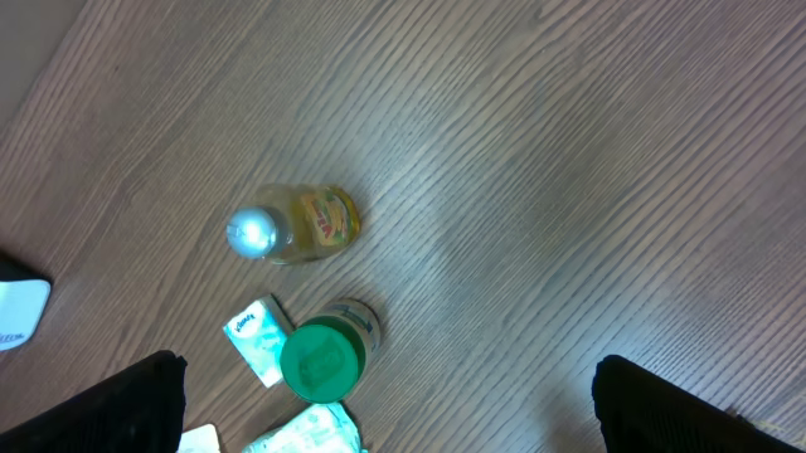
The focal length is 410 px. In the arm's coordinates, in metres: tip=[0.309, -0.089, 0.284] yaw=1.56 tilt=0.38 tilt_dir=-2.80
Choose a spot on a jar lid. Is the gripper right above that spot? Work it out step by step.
Jar lid: at (320, 365)
Spot straight below the gripper: (443, 239)
Error right in the picture ~ -0.093 m
Error up in the picture ~ -0.095 m
Picture right, in the arm's axes = (cos(yaw), sin(yaw)) = (cos(1.56), sin(1.56)) = (0.011, 1.000)
Picture up, in the arm's axes = (-sin(yaw), cos(yaw)) = (-1.000, 0.011)
Move = error right * picture right + error up * picture up = -0.093 * (0.011, 1.000) + (-0.095) * (-1.000, 0.011) = (0.094, -0.094) m
New position = tip + move = (0.309, -0.089) + (0.094, -0.094) = (0.403, -0.183) m
Distance to move = sqrt(0.094**2 + (-0.094)**2) = 0.133 m
Lined up (within 0.02 m)? 0.133 >= 0.02, so no
